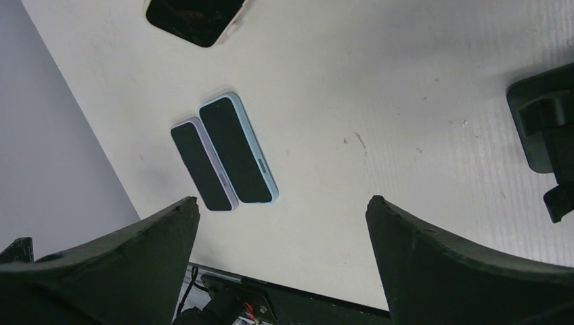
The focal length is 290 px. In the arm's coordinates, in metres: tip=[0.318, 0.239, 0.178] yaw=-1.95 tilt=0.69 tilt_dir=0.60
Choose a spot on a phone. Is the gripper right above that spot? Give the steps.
Phone: at (222, 112)
Where the gripper would land: (386, 112)
Error right in the picture ≈ -0.196 m
Error up in the picture ≈ -0.033 m
Picture right, in the arm's axes = (cos(yaw), sin(yaw)) = (cos(-1.95), sin(-1.95)) = (-0.370, -0.929)
Picture up, in the arm's axes = (-sin(yaw), cos(yaw)) = (0.929, -0.370)
Move = error right × picture right + error up × picture up = -0.196 × (-0.370, -0.929) + (-0.033) × (0.929, -0.370) = (0.042, 0.194) m
Goal = tip + move = (0.318, 0.239) + (0.042, 0.194) = (0.360, 0.433) m
Distance to move = √(0.042² + 0.194²) = 0.198 m
Lined up (within 0.02 m)? 0.198 ≥ 0.02, so no
